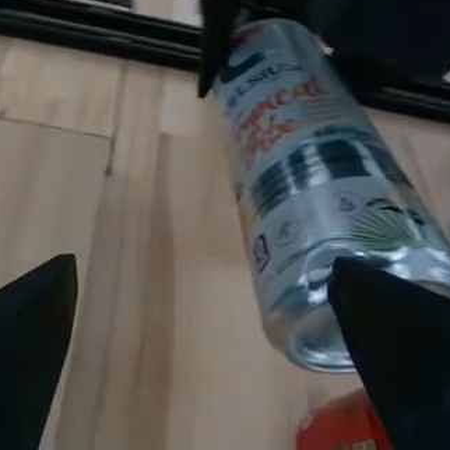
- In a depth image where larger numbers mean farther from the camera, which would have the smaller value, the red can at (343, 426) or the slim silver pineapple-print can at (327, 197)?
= the slim silver pineapple-print can
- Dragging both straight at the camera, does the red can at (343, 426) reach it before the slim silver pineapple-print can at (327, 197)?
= no
